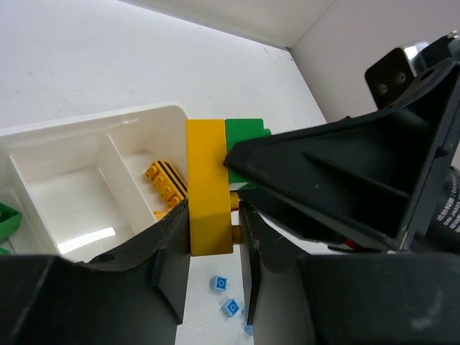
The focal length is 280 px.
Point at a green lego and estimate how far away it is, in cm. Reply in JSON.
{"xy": [240, 129], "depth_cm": 13.8}
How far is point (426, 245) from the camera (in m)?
0.163
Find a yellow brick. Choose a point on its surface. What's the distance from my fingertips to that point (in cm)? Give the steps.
Where the fingertips would meet: pixel (220, 207), depth ≈ 14.9 cm
Yellow brick: pixel (206, 145), depth ≈ 13.4 cm
Forward = object depth - fingertip depth = 13.4 - 14.9 = -1.5 cm
Right of the fingertips ≈ -0.6 cm
Down from the fingertips ≈ -3.1 cm
Straight-line distance = √(forward² + right² + down²) = √((-1.5)² + (-0.6)² + (-3.1)²) = 3.5 cm
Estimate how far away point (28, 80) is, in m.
0.341
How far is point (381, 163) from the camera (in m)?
0.137
